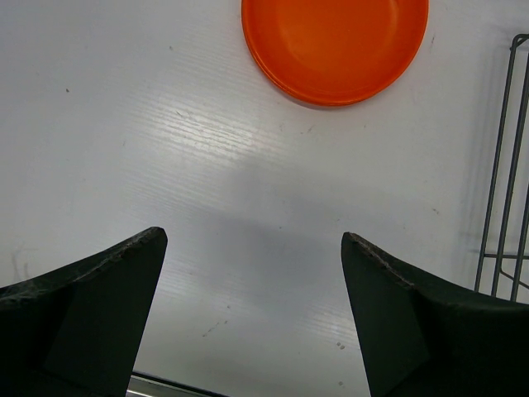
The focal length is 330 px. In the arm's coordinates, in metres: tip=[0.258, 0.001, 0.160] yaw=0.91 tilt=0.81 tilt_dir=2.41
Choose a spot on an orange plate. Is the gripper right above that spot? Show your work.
Orange plate: at (335, 45)
Spot straight below the gripper: (246, 208)
Error right in the image: about 0.076 m
Error up in the image: about 0.142 m
Image right, in the arm's axes = (cos(yaw), sin(yaw)) = (cos(0.91), sin(0.91)) = (0.614, 0.790)
Image up, in the arm's axes = (-sin(yaw), cos(yaw)) = (-0.790, 0.614)
Move = error right * image right + error up * image up = 0.076 * (0.614, 0.790) + 0.142 * (-0.790, 0.614) = (-0.066, 0.147) m
New position = tip + move = (0.258, 0.001) + (-0.066, 0.147) = (0.192, 0.148) m
Length of the move = sqrt((-0.066)^2 + 0.147^2) = 0.161 m
Lined up (within 0.02 m)? 0.161 >= 0.02, so no
